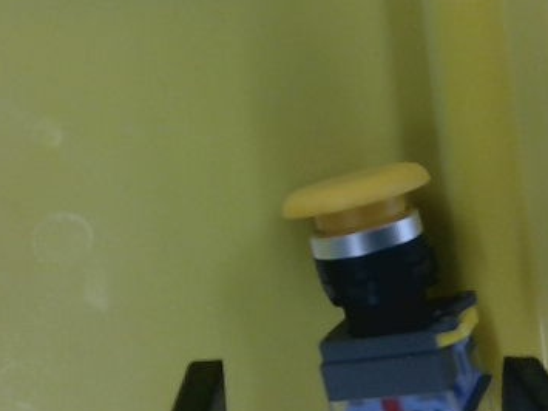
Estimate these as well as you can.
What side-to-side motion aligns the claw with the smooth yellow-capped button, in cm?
right: 0.2 centimetres
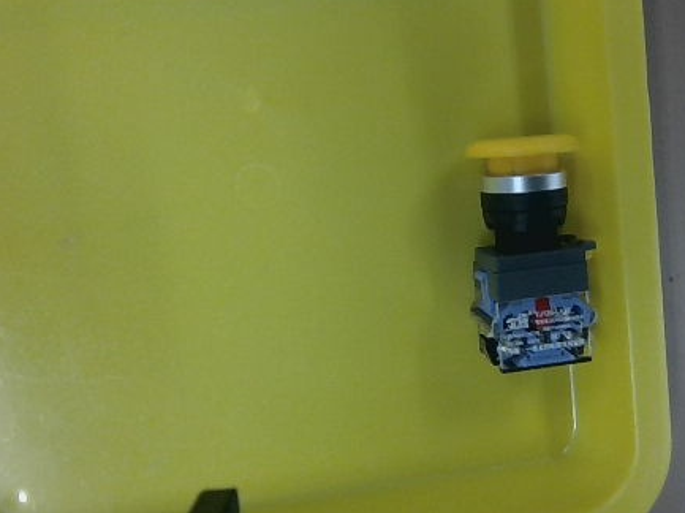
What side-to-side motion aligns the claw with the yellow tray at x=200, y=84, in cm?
left: 8.2 centimetres
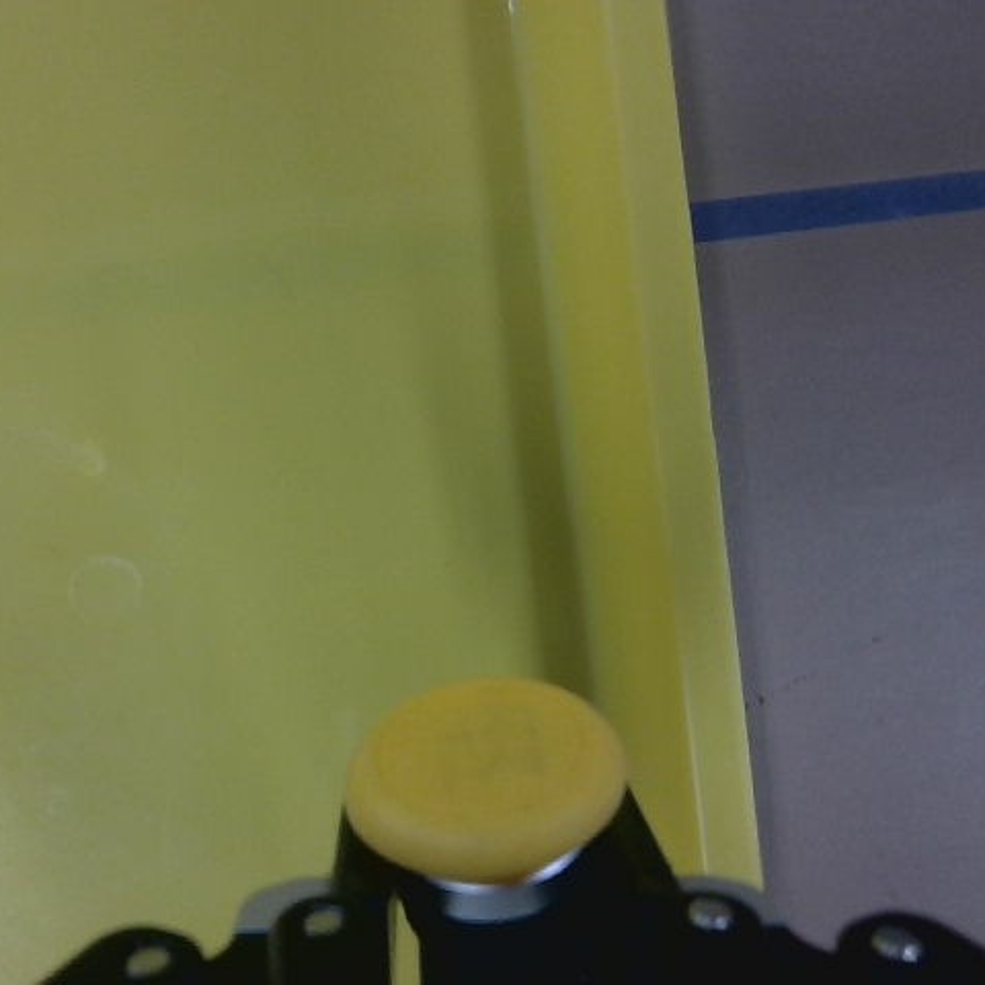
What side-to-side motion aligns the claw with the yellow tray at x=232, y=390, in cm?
left: 5.3 centimetres
